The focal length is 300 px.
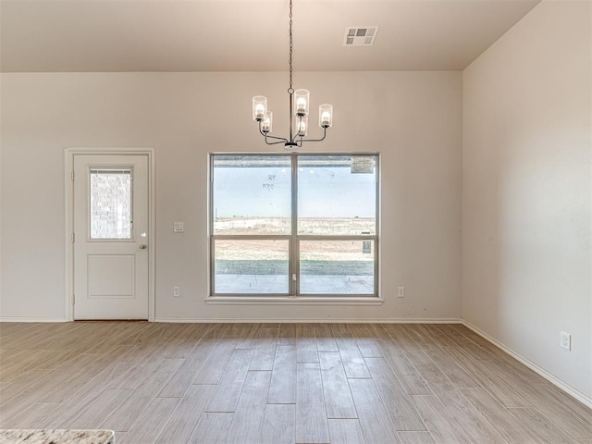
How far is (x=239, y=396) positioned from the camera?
2242mm

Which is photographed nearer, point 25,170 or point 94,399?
point 94,399

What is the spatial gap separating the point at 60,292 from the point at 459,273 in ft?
16.4

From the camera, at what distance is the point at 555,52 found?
244 cm

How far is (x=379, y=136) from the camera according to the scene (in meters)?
3.75

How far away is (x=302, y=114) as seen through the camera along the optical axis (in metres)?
2.26

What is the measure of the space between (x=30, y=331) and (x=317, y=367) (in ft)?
11.0

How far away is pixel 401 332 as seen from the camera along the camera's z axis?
136 inches

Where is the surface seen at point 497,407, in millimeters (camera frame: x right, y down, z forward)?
(1414, 1304, 2115)

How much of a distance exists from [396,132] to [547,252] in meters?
2.02

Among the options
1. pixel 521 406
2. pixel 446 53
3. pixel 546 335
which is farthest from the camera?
pixel 446 53

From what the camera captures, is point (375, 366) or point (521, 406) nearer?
point (521, 406)

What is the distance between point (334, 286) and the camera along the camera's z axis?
12.7 ft

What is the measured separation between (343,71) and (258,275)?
277 centimetres

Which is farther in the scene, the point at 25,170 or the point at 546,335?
the point at 25,170

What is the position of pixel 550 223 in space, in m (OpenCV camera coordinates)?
(2.11, 0.01, 2.49)

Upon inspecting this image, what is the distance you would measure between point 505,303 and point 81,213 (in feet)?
16.3

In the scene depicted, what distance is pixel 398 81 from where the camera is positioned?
373 centimetres

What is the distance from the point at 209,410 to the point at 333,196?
8.74ft

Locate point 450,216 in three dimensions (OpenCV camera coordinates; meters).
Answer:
(1.91, -0.06, 3.74)

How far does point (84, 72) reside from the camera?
3748 millimetres

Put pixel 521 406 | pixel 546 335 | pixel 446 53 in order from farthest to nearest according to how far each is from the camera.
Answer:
1. pixel 446 53
2. pixel 546 335
3. pixel 521 406

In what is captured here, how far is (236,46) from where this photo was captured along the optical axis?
10.4 ft
